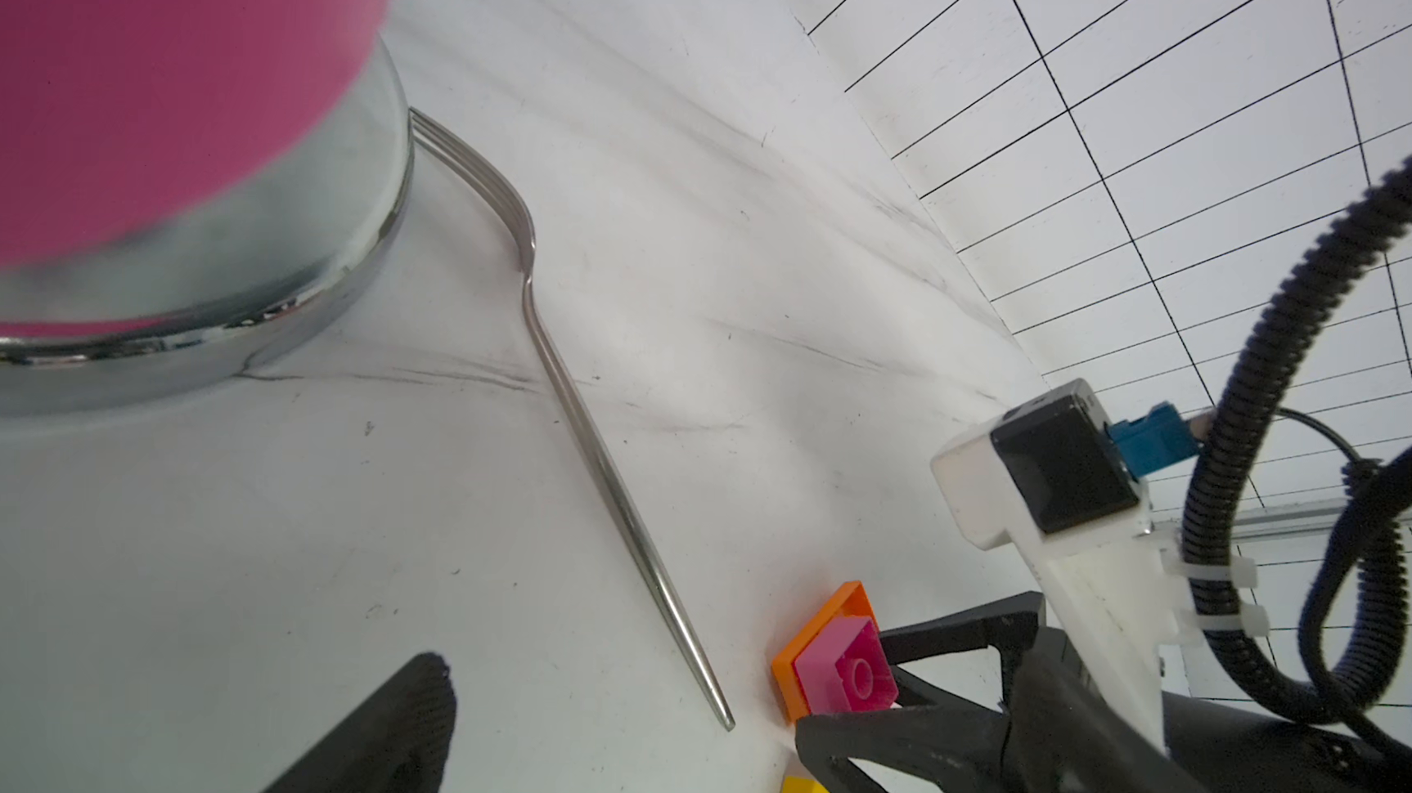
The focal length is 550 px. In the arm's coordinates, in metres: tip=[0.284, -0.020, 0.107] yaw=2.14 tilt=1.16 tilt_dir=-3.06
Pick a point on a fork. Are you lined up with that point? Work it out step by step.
Fork: at (595, 450)
Going straight down, the gripper lands at: (491, 675)
Gap right in the picture: about 0.023 m
Gap up in the picture: about 0.065 m
Picture right, in the arm's axes = (cos(yaw), sin(yaw)) = (cos(2.14), sin(2.14)) = (-0.539, 0.842)
Picture up, in the arm's axes = (-sin(yaw), cos(yaw)) = (-0.842, -0.539)
Move = gap right * picture right + gap up * picture up = 0.023 * (-0.539, 0.842) + 0.065 * (-0.842, -0.539) = (-0.067, -0.016) m
Goal = tip + move = (0.284, -0.020) + (-0.067, -0.016) = (0.217, -0.036) m
Distance to move = sqrt((-0.067)^2 + (-0.016)^2) = 0.069 m
Lined up (within 0.02 m)? 0.069 >= 0.02, so no
